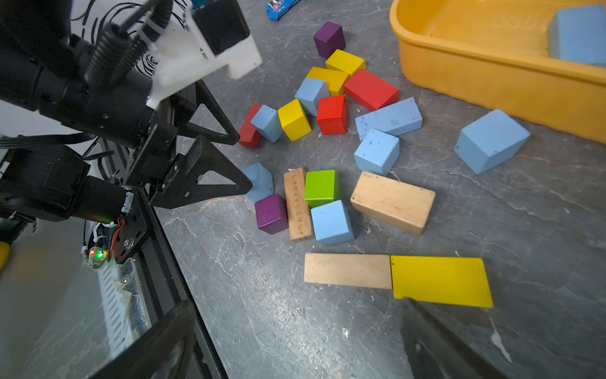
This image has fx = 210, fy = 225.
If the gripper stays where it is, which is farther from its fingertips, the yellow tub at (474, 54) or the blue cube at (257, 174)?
yellow tub
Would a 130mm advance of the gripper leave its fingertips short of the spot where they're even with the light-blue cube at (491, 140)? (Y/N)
N
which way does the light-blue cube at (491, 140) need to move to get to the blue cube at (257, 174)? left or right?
left
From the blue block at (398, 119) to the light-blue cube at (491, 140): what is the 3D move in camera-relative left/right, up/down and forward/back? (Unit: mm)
right: 45 / down: 31 / back: 53
